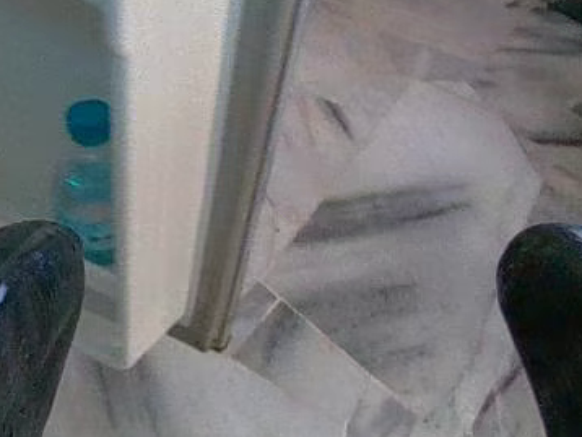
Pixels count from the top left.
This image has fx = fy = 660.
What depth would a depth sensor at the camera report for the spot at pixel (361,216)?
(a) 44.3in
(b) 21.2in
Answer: (a)
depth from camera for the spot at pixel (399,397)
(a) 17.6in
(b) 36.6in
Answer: (b)
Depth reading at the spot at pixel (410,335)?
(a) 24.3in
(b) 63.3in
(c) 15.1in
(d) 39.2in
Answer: (d)
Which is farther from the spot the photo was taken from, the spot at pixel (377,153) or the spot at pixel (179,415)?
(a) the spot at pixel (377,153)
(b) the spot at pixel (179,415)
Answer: (a)
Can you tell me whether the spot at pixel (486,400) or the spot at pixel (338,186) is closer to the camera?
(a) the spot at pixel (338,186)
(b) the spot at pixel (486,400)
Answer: (b)
